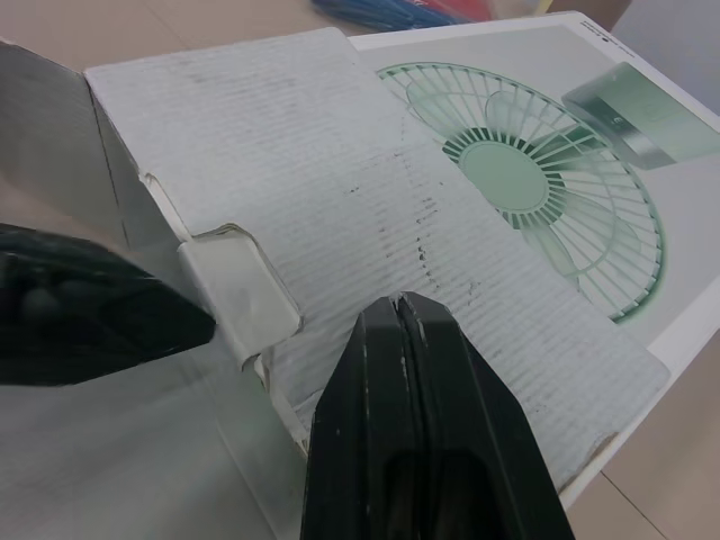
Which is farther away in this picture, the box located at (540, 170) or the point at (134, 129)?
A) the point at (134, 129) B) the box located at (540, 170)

B

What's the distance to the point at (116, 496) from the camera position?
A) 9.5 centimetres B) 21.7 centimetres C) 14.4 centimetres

C

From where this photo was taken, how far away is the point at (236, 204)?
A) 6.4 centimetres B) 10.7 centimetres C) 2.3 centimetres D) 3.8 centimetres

B

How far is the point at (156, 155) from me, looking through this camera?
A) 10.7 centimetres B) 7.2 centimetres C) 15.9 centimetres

A

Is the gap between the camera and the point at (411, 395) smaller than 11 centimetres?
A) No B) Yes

B

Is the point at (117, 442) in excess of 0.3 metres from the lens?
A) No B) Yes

A

